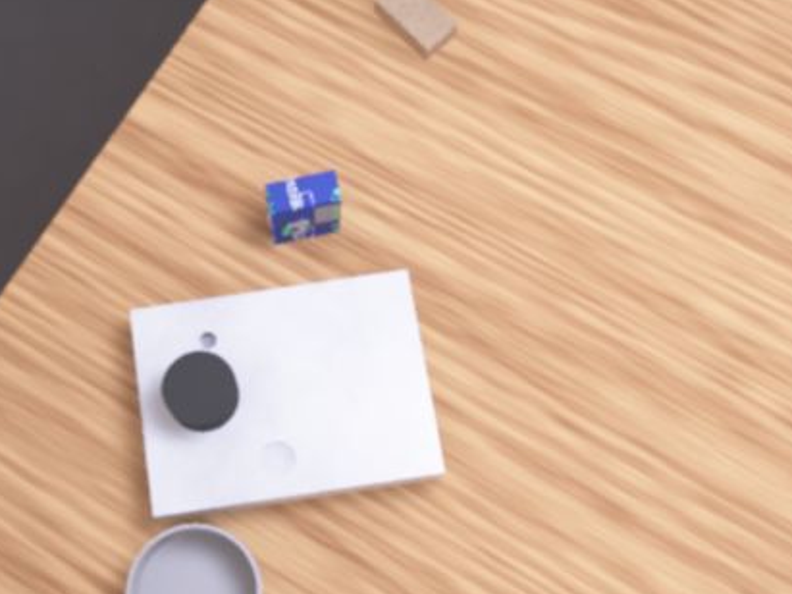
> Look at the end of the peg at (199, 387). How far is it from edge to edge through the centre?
54 millimetres
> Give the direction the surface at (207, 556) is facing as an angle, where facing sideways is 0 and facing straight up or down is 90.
90°
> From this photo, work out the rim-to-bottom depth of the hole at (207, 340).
16 millimetres
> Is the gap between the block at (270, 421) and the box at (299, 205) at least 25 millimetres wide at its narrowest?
Yes
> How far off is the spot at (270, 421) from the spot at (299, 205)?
159 millimetres
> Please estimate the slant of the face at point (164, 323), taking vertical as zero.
90°
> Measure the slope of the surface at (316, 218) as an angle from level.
90°
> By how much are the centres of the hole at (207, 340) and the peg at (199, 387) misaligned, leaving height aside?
42 millimetres
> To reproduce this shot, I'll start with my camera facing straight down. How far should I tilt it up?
17°
